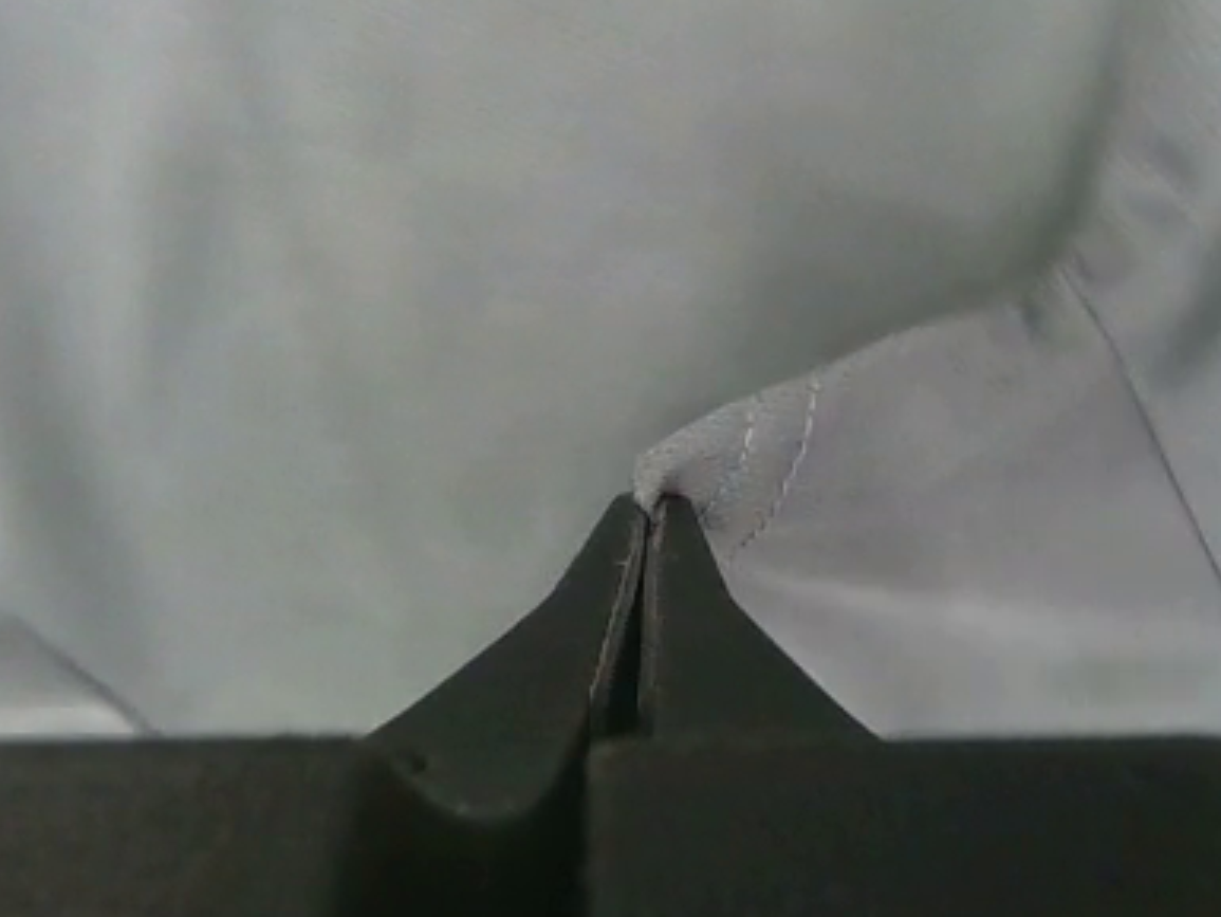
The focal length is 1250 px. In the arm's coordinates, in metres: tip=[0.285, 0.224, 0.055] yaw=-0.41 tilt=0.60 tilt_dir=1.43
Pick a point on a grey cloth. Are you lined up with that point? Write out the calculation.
Grey cloth: at (369, 52)
Where the gripper would land if lowered vertically: (703, 419)
Gap right in the picture ≈ -0.048 m
Gap up in the picture ≈ 0.053 m
Picture right, in the arm's axes = (cos(yaw), sin(yaw)) = (cos(-0.41), sin(-0.41)) = (0.917, -0.399)
Picture up, in the arm's axes = (-sin(yaw), cos(yaw)) = (0.399, 0.917)
Move = gap right × picture right + gap up × picture up = -0.048 × (0.917, -0.399) + 0.053 × (0.399, 0.917) = (-0.023, 0.068) m
New position = tip + move = (0.285, 0.224) + (-0.023, 0.068) = (0.262, 0.292) m
Distance to move = √((-0.023)² + 0.068²) = 0.072 m
Lined up (within 0.02 m)? 0.072 ≥ 0.02, so no
